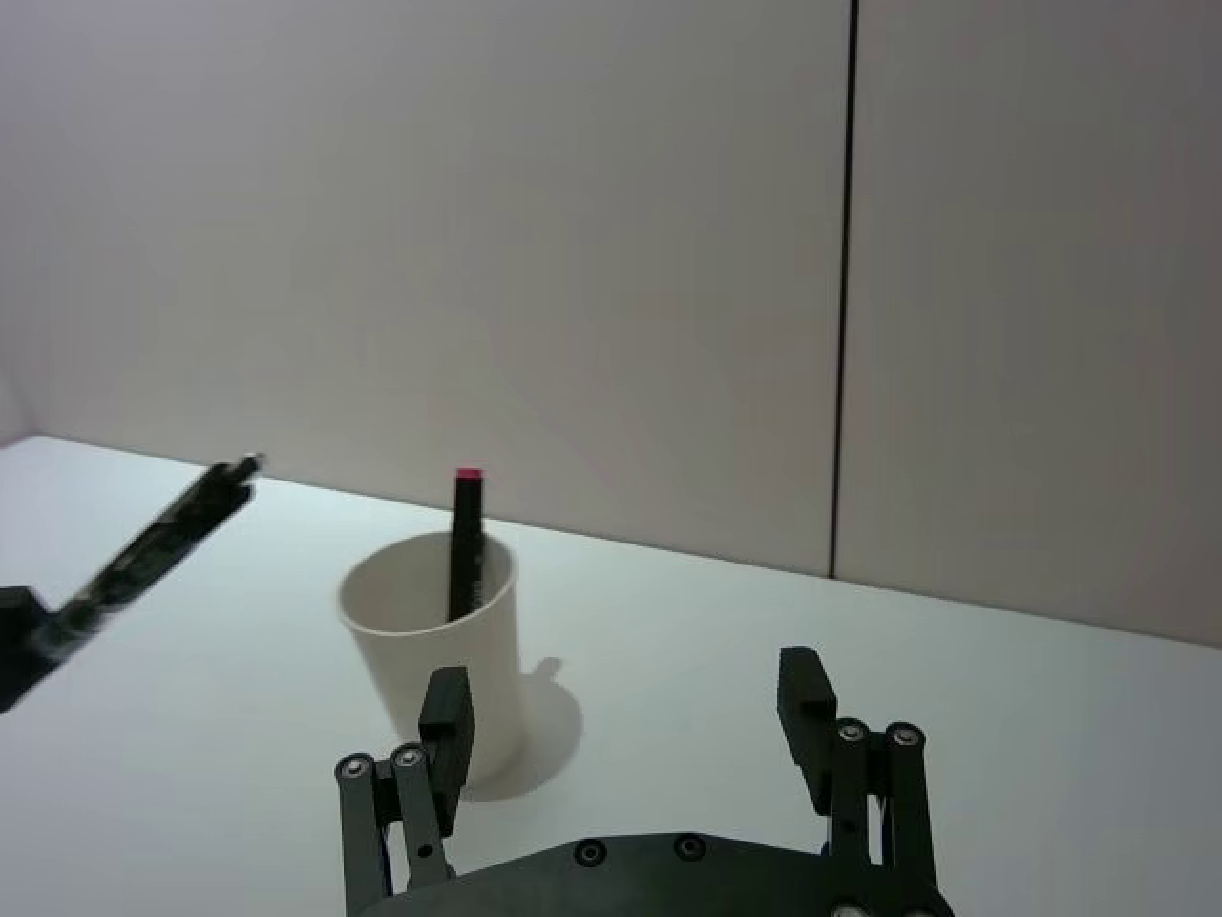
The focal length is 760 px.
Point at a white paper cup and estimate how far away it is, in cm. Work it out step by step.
Pixel: (396, 593)
Opposite edges: (365, 661), (518, 655)
Apparent size = √((518 − 365)² + (661 − 655)²) = 153 px
Actual size ≈ 7.3 cm
Depth = focal length × actual size ÷ apparent size = 760 × 7.3 ÷ 153 = 36.3 cm
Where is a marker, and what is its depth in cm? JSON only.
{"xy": [468, 478], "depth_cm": 39.2}
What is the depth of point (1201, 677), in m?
0.421
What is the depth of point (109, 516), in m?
0.699
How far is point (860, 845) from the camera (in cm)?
12.7
